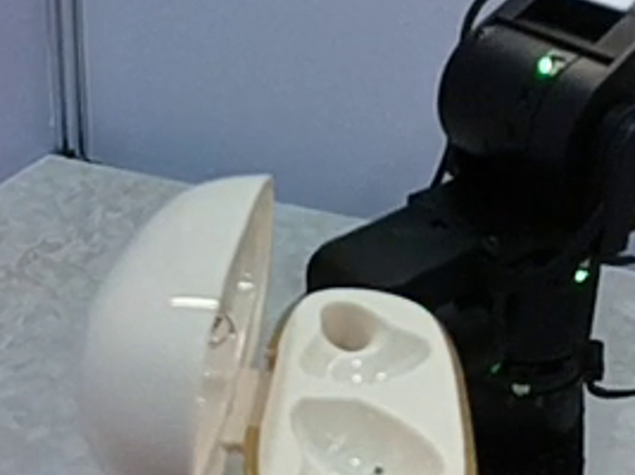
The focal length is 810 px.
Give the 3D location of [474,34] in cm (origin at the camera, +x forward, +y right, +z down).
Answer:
(29.5, 5.9, -7.6)

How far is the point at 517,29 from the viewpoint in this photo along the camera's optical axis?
11.26 inches

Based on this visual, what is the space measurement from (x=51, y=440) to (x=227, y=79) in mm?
488

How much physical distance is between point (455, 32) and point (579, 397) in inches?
19.96

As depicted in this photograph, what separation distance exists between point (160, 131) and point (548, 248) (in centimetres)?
72.3

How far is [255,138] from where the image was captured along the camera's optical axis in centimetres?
90.0

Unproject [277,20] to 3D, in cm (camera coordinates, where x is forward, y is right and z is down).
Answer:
(82.9, -4.3, -22.8)

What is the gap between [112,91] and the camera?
0.94 m

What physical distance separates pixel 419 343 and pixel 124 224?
72.7cm

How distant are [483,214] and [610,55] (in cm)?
7.4

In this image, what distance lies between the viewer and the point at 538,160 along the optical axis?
266 mm

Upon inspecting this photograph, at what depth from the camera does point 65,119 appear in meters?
0.97

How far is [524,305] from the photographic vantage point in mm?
297

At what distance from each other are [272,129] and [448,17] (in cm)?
23.6

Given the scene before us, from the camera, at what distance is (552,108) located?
0.26 metres

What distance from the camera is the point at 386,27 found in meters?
0.79

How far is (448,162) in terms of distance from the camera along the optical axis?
32.6 centimetres

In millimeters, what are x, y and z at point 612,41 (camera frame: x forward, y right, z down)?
(262, 102, -67)
